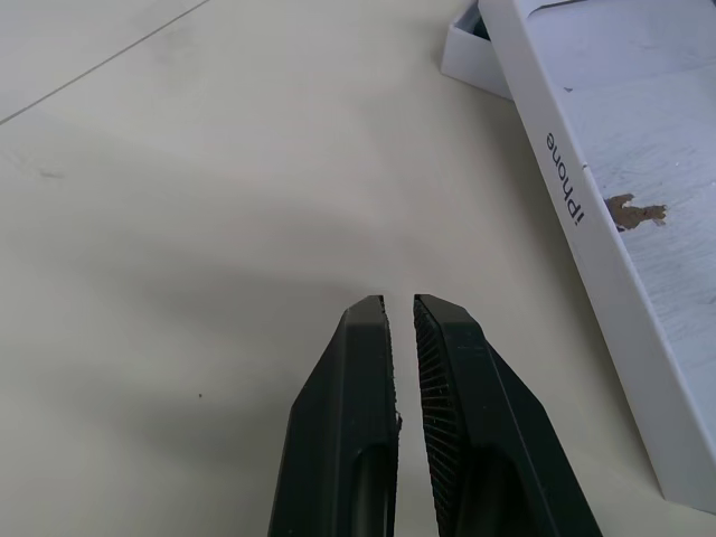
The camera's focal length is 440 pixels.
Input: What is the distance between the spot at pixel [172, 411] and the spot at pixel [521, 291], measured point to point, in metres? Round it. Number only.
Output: 0.11
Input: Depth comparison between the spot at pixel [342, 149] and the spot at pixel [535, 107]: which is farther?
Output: spot at pixel [342, 149]
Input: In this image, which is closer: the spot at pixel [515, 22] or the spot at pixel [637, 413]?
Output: spot at pixel [637, 413]
